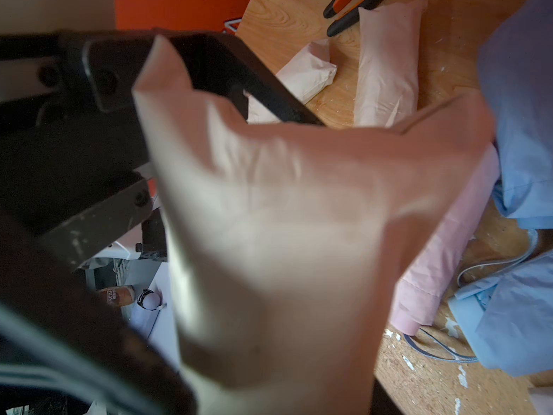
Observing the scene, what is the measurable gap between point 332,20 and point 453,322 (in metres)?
0.407

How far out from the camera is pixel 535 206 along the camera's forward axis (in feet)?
0.591

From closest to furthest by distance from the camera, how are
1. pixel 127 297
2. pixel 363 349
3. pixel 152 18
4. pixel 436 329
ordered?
pixel 363 349 → pixel 436 329 → pixel 152 18 → pixel 127 297

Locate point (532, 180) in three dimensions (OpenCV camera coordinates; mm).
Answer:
(195, -19, 181)

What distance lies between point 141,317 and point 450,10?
2.644 ft

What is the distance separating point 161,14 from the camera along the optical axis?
493 millimetres

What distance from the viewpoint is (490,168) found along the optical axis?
0.202 meters

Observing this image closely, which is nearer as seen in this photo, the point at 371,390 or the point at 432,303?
the point at 371,390

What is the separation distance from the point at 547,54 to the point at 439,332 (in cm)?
23.8

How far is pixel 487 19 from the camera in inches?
9.41

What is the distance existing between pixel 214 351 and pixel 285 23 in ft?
1.684

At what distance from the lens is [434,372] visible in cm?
24.2

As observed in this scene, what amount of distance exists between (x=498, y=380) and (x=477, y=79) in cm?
26.4

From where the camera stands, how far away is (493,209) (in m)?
0.224

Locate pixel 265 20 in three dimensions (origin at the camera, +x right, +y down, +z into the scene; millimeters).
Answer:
(-24, -352, 470)

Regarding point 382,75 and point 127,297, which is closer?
point 382,75

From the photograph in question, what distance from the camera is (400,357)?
263 mm

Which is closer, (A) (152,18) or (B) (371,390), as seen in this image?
(B) (371,390)

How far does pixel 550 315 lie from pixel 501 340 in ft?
0.109

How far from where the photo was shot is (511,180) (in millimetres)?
195

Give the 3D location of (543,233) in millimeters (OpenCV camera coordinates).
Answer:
(221, 20, 198)

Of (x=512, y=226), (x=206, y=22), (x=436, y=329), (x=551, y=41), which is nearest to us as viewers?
(x=551, y=41)

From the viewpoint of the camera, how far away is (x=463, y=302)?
208mm
